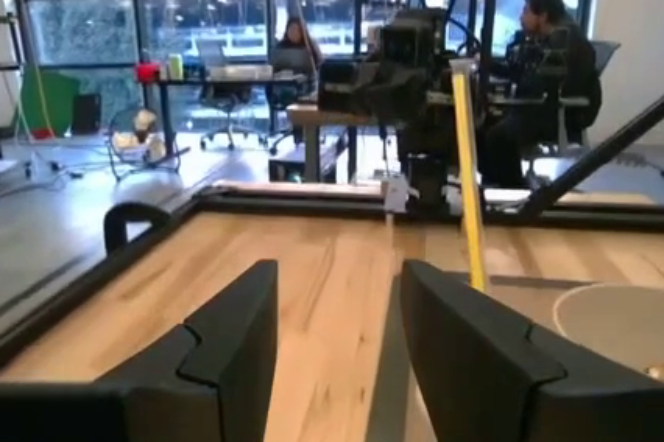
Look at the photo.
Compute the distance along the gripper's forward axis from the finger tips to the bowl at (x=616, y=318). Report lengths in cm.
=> 23.9 cm
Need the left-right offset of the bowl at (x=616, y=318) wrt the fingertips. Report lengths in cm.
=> Right 23.8 cm
